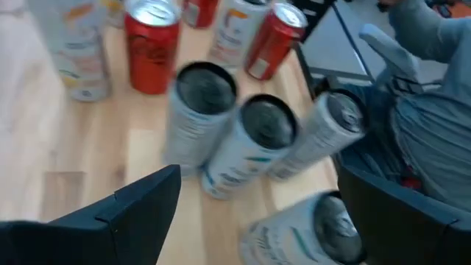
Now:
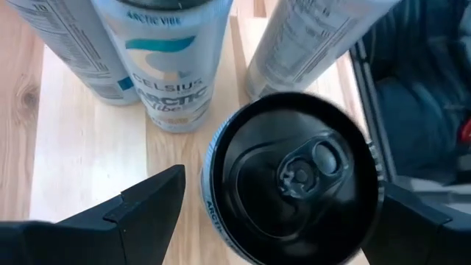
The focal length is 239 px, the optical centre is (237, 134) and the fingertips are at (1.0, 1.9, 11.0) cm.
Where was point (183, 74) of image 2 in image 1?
[254, 170]
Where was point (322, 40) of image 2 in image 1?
[323, 149]
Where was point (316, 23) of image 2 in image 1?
[321, 142]
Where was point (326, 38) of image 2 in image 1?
[325, 148]
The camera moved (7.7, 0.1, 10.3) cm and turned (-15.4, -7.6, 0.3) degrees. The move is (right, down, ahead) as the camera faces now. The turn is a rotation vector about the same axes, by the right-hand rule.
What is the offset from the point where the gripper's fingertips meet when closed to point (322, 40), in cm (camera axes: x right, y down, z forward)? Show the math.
In image 1: (323, 149)
Lens distortion: small
With the camera's turn undone = (323, 149) rotated by (15.4, 7.6, -0.3) degrees = (363, 82)
Disparity in y = 82 − 40 = 42 px
Pixels from centre = 82 − 134 = -52 px
Depth = (focal length × move down − pixels from centre × move ahead) ÷ disparity = (239 × 0.1 − (-52) × 10.3) ÷ 42 = (23.9 − (-535.6)) ÷ 42 = 559.5 ÷ 42 = 13.3 cm
Right of the camera = (x − centre x) × depth ÷ focal length = (322 − 237) × 13.3 ÷ 239 = 4.7 cm
Down from the camera = (y − centre y) × depth ÷ focal length = (40 − 134) × 13.3 ÷ 239 = -5.2 cm
Offset = (right, down, depth) − fingertips = (4.7, -5.2, 13.3) − (1.0, 1.9, 11.0) = (3.7, -7.1, 2.3) cm
Between the fingers? no
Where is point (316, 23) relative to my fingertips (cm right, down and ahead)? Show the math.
In image 1: (321, 142)
Lens distortion: small
With the camera's turn undone = (321, 142) rotated by (15.4, 7.6, -0.3) degrees = (362, 75)
Disparity in y = 75 − 23 = 52 px
Pixels from centre = 75 − 134 = -59 px
Depth = (focal length × move down − pixels from centre × move ahead) ÷ disparity = (239 × 0.1 − (-59) × 10.3) ÷ 52 = (23.9 − (-607.7)) ÷ 52 = 631.6 ÷ 52 = 12.1 cm
Right of the camera = (x − centre x) × depth ÷ focal length = (316 − 237) × 12.1 ÷ 239 = 4.0 cm
Down from the camera = (y − centre y) × depth ÷ focal length = (23 − 134) × 12.1 ÷ 239 = -5.6 cm
Offset = (right, down, depth) − fingertips = (4.0, -5.6, 12.1) − (1.0, 1.9, 11.0) = (3.0, -7.5, 1.1) cm
Between the fingers? no
